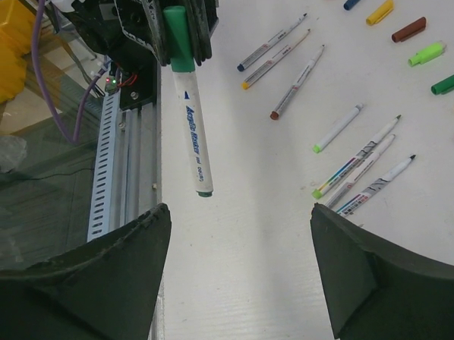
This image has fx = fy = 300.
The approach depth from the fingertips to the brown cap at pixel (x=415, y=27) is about 29.5 centimeters.
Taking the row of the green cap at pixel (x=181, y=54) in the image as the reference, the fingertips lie below it.
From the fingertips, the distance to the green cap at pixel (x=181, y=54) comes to 8.6 centimeters.
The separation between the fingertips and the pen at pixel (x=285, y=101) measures 27.5 centimeters.
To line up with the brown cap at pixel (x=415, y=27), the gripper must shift right.
